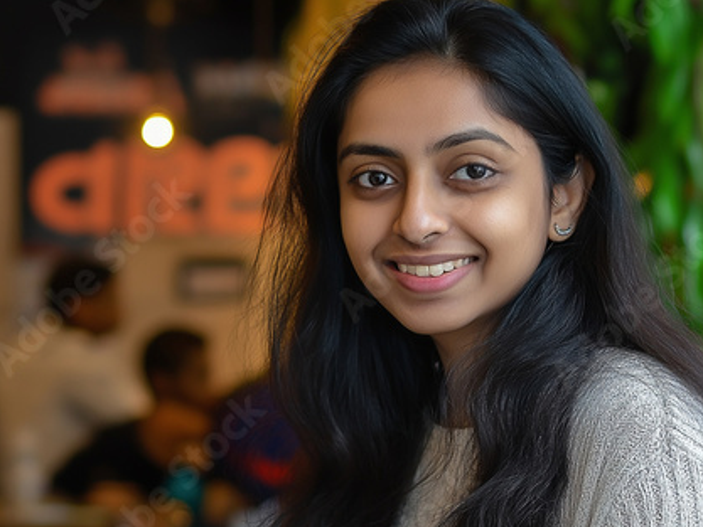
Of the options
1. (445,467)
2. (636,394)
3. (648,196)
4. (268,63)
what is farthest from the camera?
(268,63)

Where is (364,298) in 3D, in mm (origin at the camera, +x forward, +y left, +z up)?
(1883, -15, -41)

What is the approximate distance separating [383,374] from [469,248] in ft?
1.08

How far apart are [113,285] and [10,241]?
2883 millimetres

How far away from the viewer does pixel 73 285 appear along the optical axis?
6027 millimetres

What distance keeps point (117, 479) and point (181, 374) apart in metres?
0.46

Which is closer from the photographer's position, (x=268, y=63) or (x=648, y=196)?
(x=648, y=196)

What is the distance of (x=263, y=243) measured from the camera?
2.01 meters

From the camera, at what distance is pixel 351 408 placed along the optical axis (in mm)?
1871

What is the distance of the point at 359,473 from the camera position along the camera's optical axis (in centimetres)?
184

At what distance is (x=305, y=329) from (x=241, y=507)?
8.33ft

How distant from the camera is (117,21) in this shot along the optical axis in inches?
318

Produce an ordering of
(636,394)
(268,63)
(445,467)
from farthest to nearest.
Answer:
(268,63), (445,467), (636,394)

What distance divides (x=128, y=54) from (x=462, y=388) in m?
6.49

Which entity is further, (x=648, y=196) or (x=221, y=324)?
(x=221, y=324)

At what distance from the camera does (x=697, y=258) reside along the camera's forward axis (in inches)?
133

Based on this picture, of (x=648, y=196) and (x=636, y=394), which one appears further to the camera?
(x=648, y=196)

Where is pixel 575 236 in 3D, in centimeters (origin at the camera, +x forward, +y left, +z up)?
(170, -23, 3)

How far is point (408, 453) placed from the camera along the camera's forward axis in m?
1.84

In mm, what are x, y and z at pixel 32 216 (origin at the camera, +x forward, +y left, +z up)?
(7809, 1550, 230)

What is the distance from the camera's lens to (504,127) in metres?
1.62

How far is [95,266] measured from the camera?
6754 mm

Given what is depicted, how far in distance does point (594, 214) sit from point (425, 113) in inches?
8.6
